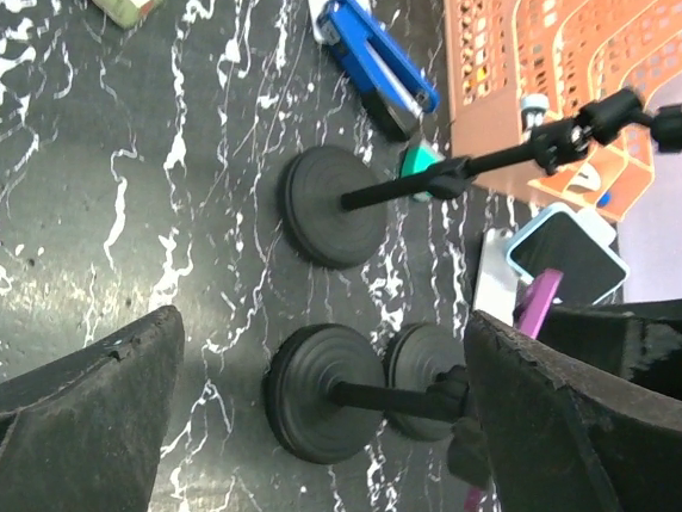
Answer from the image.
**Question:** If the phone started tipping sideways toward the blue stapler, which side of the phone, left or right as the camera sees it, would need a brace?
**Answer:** left

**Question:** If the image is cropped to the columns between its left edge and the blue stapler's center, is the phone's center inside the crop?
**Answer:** no

